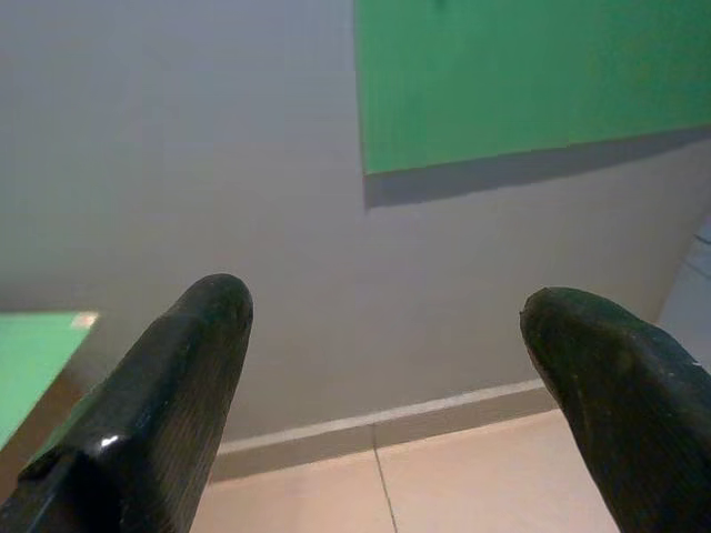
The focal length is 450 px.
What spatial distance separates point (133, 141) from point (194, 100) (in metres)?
0.09

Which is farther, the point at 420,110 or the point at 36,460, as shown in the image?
the point at 420,110

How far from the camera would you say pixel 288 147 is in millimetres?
570

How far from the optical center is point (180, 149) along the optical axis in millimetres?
549

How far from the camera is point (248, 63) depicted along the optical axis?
50.9 cm

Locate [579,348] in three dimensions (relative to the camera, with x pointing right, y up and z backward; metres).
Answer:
(0.040, -0.014, -0.081)

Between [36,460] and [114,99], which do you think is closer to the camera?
[36,460]

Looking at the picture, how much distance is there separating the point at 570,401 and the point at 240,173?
0.55 m

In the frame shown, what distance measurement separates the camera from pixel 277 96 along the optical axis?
0.53 m

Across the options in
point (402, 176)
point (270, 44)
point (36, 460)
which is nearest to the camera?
point (36, 460)

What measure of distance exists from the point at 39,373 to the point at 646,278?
0.97 m

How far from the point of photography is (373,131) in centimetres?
57.1

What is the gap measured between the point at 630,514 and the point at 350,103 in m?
0.54

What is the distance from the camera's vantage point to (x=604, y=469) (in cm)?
7.3

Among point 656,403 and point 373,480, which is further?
point 373,480

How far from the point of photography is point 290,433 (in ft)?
2.88

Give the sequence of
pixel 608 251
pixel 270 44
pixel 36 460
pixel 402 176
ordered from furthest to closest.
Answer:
pixel 608 251 → pixel 402 176 → pixel 270 44 → pixel 36 460

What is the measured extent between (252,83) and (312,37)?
86 millimetres

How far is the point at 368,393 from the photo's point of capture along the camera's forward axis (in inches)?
34.06

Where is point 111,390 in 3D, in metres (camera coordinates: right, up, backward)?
(-0.033, -0.016, -0.061)

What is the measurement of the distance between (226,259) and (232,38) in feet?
0.95

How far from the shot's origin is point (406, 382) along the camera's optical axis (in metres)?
0.87

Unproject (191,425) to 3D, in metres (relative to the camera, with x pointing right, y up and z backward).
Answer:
(-0.025, -0.024, -0.068)
